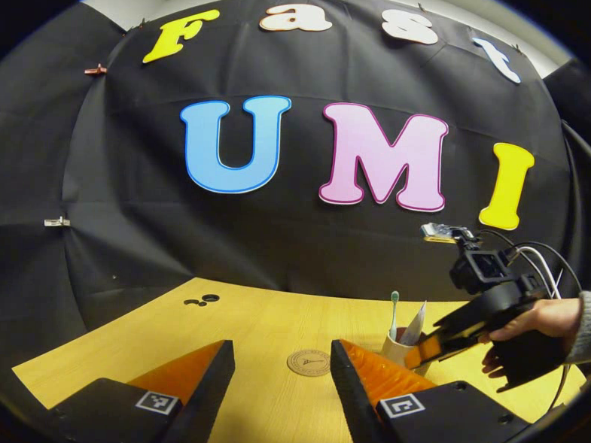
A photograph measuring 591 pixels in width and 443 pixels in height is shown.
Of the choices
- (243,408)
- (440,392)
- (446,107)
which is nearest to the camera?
(440,392)

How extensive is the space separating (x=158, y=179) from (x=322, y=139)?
0.522 m

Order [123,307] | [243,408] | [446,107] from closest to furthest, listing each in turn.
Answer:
[243,408]
[446,107]
[123,307]

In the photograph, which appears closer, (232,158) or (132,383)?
(132,383)

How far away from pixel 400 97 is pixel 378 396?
73.7cm

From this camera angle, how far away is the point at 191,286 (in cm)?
75.5

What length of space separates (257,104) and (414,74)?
19.03 inches

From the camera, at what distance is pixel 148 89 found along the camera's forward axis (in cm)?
58.8

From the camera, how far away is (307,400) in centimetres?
28.8

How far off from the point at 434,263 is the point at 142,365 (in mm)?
832

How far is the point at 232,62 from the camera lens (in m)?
0.564

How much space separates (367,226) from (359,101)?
40.2 centimetres

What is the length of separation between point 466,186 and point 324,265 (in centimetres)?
53.1

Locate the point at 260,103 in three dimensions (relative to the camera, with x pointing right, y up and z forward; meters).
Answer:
(-0.092, 0.374, 0.592)

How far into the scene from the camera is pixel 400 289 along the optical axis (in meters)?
0.707

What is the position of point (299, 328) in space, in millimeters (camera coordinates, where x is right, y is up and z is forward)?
(11, -301, 545)

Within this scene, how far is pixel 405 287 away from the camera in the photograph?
702mm

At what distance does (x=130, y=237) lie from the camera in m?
0.701

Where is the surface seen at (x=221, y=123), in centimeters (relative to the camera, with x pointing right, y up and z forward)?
(-20.6, 32.0, 61.4)

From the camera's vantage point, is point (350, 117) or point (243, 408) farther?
point (350, 117)

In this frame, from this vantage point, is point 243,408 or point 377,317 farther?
point 377,317

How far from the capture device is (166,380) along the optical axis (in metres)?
0.079

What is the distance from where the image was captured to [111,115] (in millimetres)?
609
